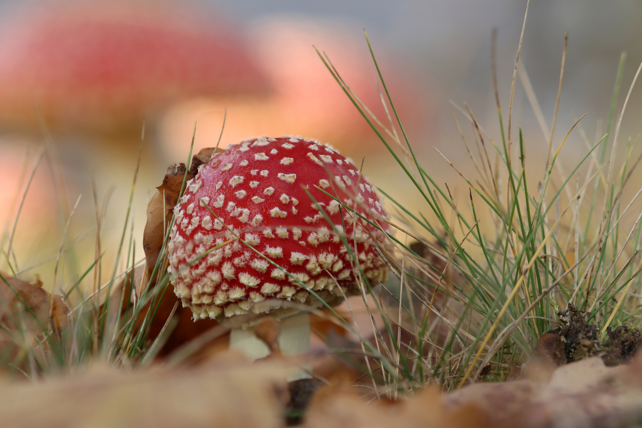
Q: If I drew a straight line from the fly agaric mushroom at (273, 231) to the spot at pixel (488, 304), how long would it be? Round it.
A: Best guess: 0.06 m.
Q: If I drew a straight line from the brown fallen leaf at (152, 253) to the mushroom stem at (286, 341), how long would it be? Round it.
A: Best guess: 0.05 m.
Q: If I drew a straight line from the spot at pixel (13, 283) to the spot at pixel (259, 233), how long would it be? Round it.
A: Best guess: 0.07 m.
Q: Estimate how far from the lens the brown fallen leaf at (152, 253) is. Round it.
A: Around 0.17 m.
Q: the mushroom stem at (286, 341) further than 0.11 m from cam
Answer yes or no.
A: yes
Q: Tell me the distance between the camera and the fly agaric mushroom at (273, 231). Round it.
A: 0.15 m or so.
